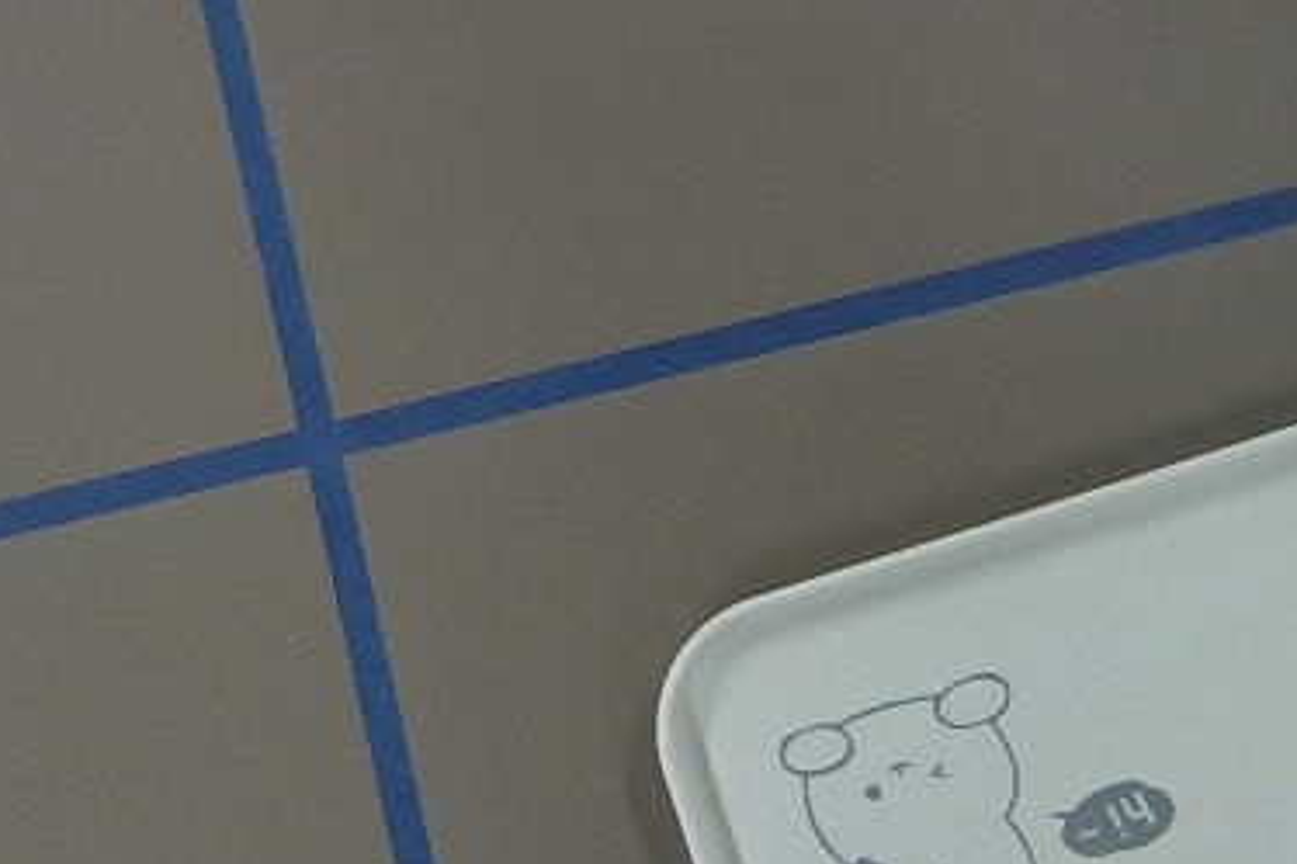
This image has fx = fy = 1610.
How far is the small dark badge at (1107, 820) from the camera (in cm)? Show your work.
Actual span ≈ 2.7 cm
Opposite edges: (1063, 830), (1172, 806)
Apparent span = √((1172 − 1063)² + (830 − 806)²) = 112 px
Depth = focal length × actual span / apparent span = 1610 × 2.7 / 112 = 38.8 cm
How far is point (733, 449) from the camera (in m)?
0.422
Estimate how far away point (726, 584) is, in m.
0.418
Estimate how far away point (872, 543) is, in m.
0.416
